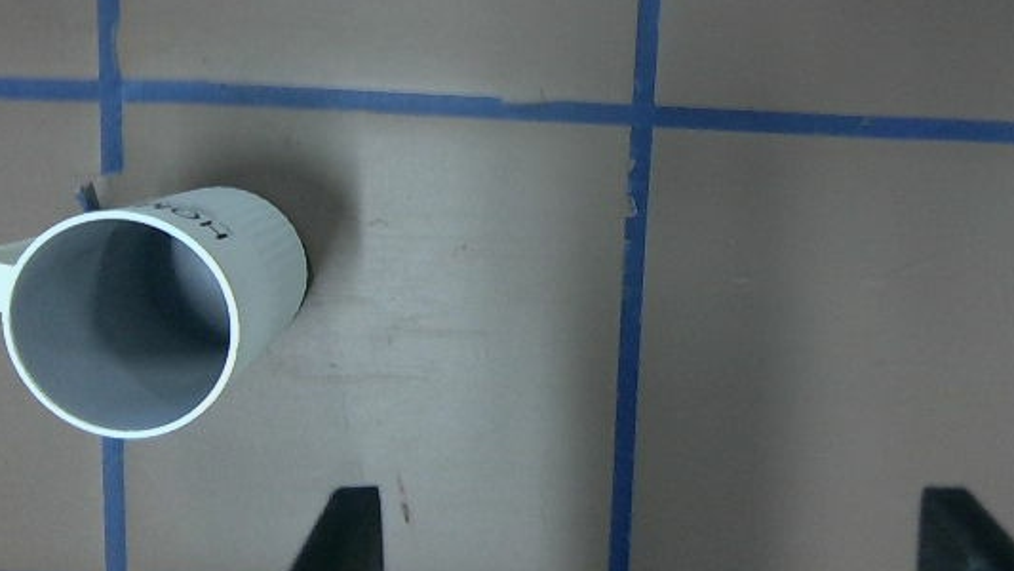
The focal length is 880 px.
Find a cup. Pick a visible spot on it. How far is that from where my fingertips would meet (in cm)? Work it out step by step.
Where the fingertips would meet: pixel (644, 510), depth ≈ 16.0 cm
Cup: pixel (145, 313), depth ≈ 39.6 cm
Forward = object depth - fingertip depth = 39.6 - 16.0 = 23.6 cm
Right of the fingertips ≈ -20.6 cm
Down from the fingertips ≈ -0.4 cm
Straight-line distance = √(forward² + right² + down²) = √(23.6² + (-20.6)² + (-0.4)²) = 31.3 cm
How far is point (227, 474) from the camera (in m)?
0.419
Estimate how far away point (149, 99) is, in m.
0.397
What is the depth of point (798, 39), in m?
0.396
